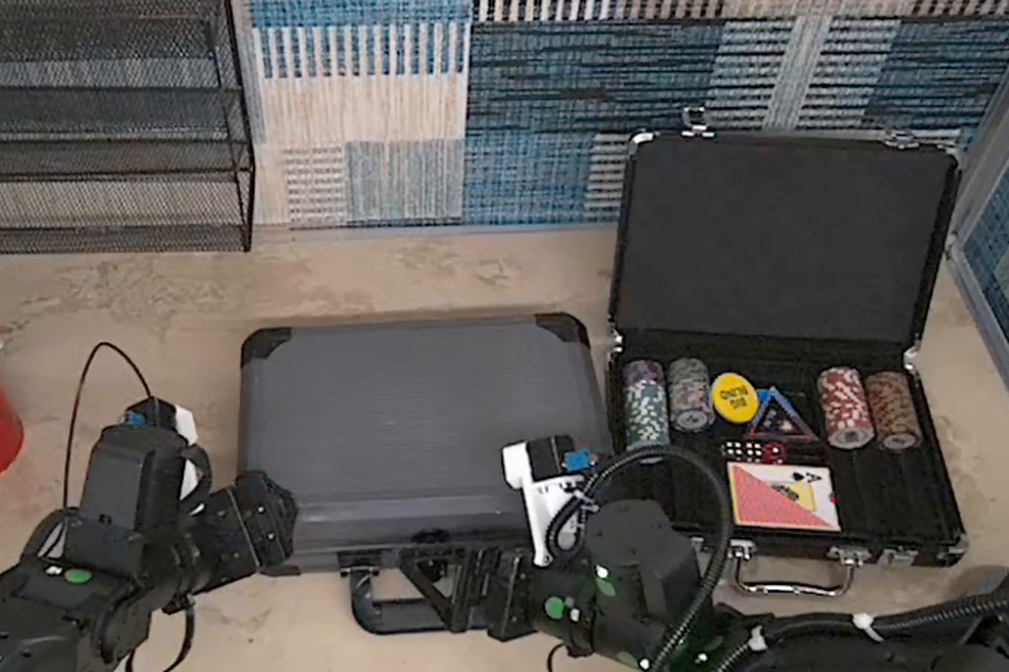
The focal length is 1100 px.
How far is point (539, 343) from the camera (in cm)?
101.0
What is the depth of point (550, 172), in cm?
122.1
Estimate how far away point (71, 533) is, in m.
0.68
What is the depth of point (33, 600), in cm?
61.6
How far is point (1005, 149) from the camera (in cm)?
116.4
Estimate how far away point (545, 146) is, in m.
1.19
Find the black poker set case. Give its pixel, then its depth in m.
(785, 291), 1.059 m
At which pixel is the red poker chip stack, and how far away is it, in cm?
(843, 401), 102.5 cm
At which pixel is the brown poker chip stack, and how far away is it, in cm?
(891, 393), 103.8 cm
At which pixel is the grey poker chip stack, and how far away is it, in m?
(687, 379), 1.050 m
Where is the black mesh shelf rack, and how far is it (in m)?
(44, 78), 1.109 m
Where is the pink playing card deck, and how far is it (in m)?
(795, 496), 0.983 m
